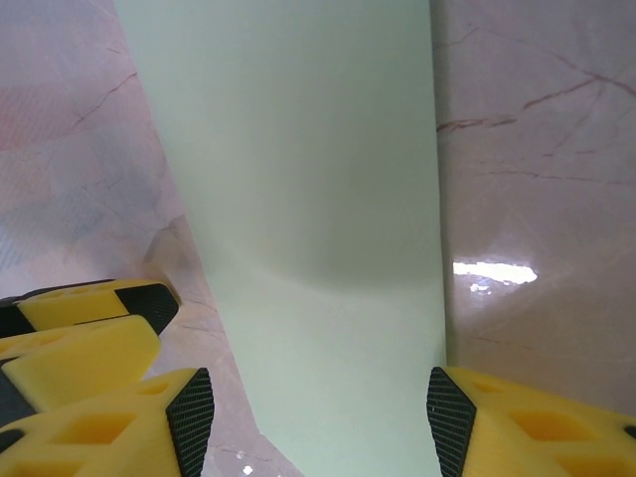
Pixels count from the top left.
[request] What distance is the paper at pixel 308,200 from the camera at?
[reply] 102 millimetres
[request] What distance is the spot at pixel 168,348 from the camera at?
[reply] 210 millimetres
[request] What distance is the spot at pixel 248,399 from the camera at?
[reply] 177 millimetres
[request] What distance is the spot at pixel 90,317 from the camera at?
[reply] 167 millimetres
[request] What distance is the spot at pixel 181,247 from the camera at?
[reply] 153 millimetres
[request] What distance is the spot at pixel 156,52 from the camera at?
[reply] 113 millimetres
